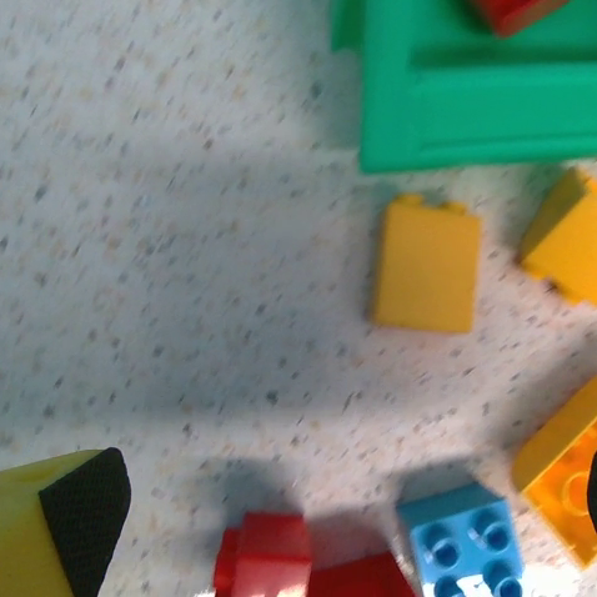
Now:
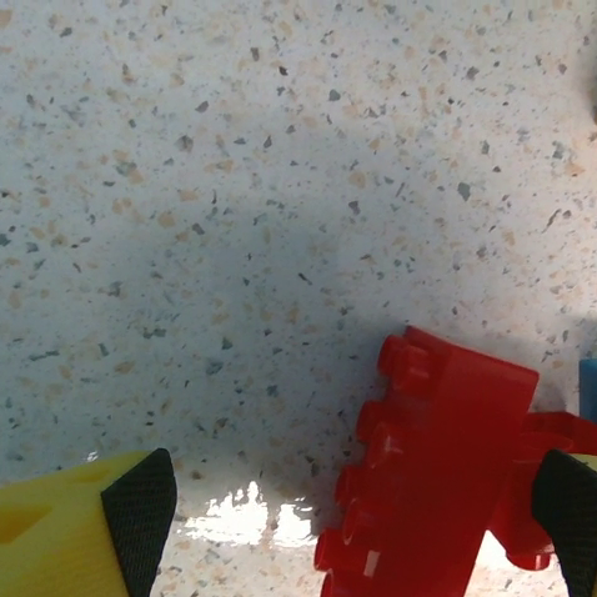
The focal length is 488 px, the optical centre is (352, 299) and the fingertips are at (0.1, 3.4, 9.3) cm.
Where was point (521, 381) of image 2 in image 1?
[295, 570]
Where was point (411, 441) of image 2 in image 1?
out of view
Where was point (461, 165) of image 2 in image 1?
[265, 379]
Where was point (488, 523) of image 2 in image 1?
out of view
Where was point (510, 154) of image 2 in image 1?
[303, 361]
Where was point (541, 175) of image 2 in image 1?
[331, 371]
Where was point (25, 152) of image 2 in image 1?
out of view
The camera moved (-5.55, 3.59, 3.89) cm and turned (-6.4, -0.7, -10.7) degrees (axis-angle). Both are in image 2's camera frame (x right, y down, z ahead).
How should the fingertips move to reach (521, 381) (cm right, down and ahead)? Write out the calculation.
Same point in image 1: (295, 570)
Lens distortion: small
Without the rotation = (295, 570) rotated by (6.4, 0.7, 10.7) degrees = (262, 489)
Shift in x = 262 - 521 = -259 px
Pixels from centre = 262 - 352 = -90 px
Depth = (focal length * move right - pixels from centre * move ahead) / shift = (488 * (-5.55) - (-90) * 3.89) / (-259) = (-2708.4 - (-350.1)) / (-259) = -2358.3 / (-259) = 9.1 cm
Right of the camera = (x - centre x) * depth / focal length = (521 - 352) * 9.1 / 488 = 3.2 cm
Down from the camera = (y - centre y) * depth / focal length = (381 - 299) * 9.1 / 488 = 1.5 cm
Offset = (right, down, depth) - fingertips = (3.2, 1.5, 9.1) - (0.1, 3.4, 9.3) = (3.1, -1.9, -0.2) cm
Between the fingers? maybe
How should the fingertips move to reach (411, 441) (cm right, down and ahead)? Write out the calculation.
Same point in image 1: out of view, so can't triangulate
Estimated depth: about 9.3 cm
Right of the camera = (x - centre x) * depth / focal length = (411 - 352) * 9.3 / 488 = 1.1 cm
Down from the camera = (y - centre y) * depth / focal length = (441 - 299) * 9.3 / 488 = 2.7 cm
Offset = (right, down, depth) - fingertips = (1.1, 2.7, 9.3) - (0.1, 3.4, 9.3) = (1.0, -0.7, 0.0) cm
Between the fingers? yes
